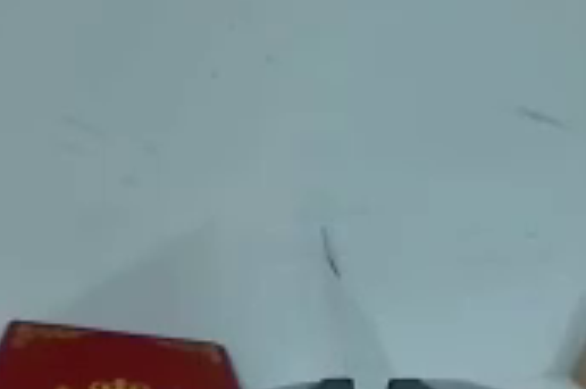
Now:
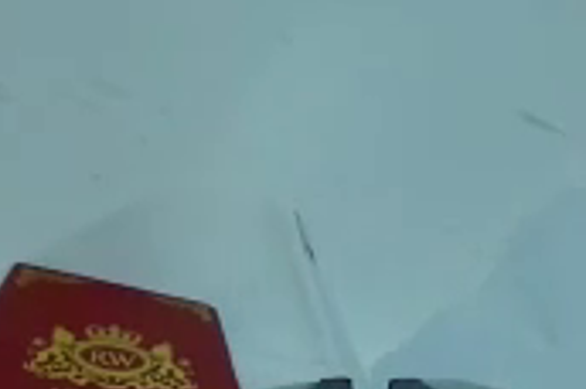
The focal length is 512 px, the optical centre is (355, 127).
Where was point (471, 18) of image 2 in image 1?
[464, 19]
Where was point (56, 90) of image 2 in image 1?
[37, 139]
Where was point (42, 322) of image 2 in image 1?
[44, 384]
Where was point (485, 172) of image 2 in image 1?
[493, 176]
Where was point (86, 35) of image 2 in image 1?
[63, 78]
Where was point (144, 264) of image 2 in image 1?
[149, 310]
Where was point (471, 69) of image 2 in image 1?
[469, 72]
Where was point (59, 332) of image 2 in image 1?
out of view
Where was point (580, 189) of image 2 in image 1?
out of view
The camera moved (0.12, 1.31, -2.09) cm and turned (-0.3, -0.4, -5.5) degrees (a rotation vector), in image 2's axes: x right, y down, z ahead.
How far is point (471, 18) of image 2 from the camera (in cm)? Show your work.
Same point in image 1: (464, 19)
Lens distortion: small
Corrected for the turn = (464, 19) rotated by (0.3, 0.4, 5.5) degrees = (478, 27)
Disparity in y = 27 − 18 = 9 px, too small to triangulate
Depth by eye ≈ 49.9 cm
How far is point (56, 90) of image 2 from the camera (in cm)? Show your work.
Same point in image 1: (37, 139)
Lens distortion: too large to triangulate
Depth by eye ≈ 35.7 cm
